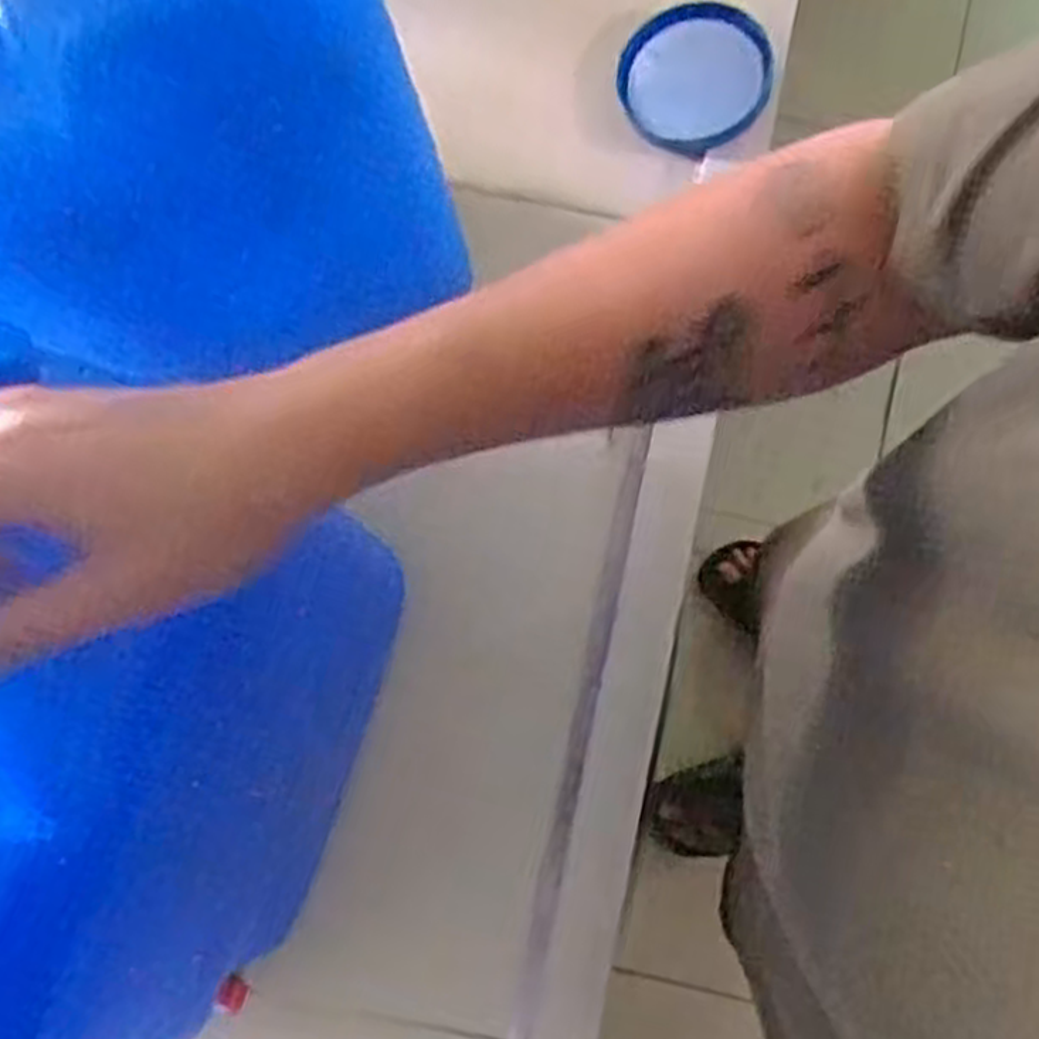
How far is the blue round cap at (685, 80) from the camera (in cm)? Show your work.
Edge pixels: (614, 81), (774, 80)
True size ≈ 12.6 cm
Size in the image = √((774 − 614)² + (81 − 80)²) = 160 px
Focal length ≈ 1100 px
Distance = focal length × true size / size in the image = 1100 × 12.6 / 160 = 86.6 cm
